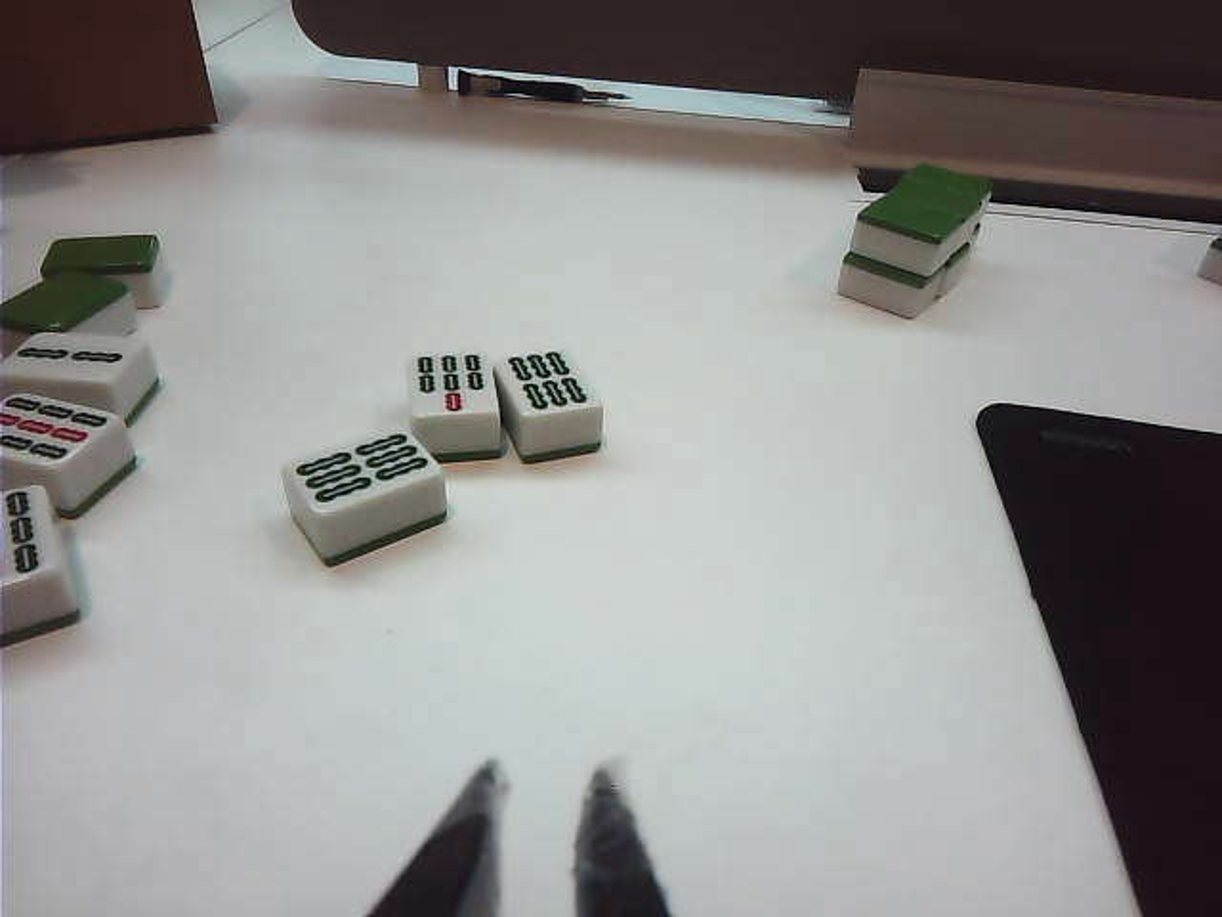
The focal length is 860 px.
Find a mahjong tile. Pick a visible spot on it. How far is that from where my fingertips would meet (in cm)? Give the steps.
Where the fingertips would meet: pixel (542, 808), depth ≈ 9.5 cm
Mahjong tile: pixel (363, 495), depth ≈ 27.4 cm
Ahead = object depth − fingertip depth = 27.4 − 9.5 = 17.9 cm
Right of the fingertips ≈ -7.4 cm
Down from the fingertips ≈ -2.7 cm
Distance = √(ahead² + right² + down²) = √(17.9² + (-7.4)² + (-2.7)²) = 19.6 cm
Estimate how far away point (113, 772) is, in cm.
21.6
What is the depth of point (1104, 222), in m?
0.577
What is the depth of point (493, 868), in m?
0.203
